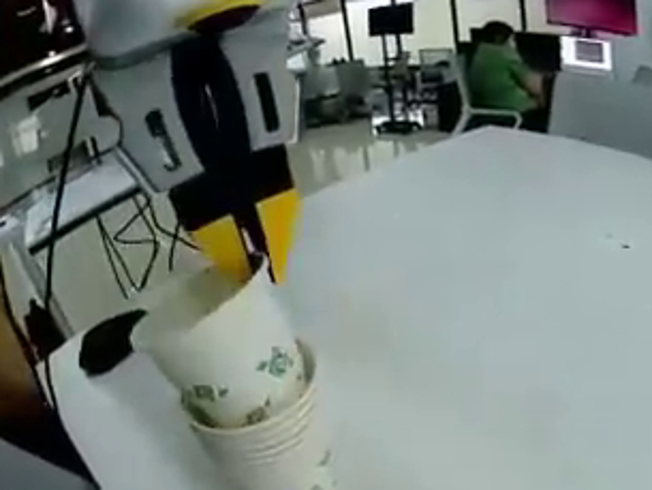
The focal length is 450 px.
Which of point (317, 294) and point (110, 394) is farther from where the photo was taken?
point (317, 294)

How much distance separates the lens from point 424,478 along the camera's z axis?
25.8 centimetres

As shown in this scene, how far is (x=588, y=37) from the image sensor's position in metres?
2.345

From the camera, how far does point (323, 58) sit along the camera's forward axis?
18.483 feet

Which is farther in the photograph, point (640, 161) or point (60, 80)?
point (60, 80)

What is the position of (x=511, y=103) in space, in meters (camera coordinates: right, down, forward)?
(0.916, -0.790, 2.132)

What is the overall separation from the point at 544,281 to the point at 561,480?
25.8 centimetres

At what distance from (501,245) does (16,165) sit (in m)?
6.136

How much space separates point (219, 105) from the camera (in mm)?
197

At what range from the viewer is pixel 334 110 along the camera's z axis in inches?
213.11

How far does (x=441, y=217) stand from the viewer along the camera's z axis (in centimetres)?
63.8

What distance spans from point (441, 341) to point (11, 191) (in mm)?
6207

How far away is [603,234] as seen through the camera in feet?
1.774

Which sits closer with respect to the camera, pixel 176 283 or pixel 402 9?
pixel 176 283

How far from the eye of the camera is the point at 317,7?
554.7cm

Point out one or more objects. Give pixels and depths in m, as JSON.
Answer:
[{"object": "table", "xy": [635, 371], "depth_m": 0.308}, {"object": "top cup", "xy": [223, 347], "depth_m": 0.191}]

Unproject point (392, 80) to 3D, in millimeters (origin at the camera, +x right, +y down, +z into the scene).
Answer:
(715, -1977, 5015)

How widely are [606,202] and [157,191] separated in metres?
0.699
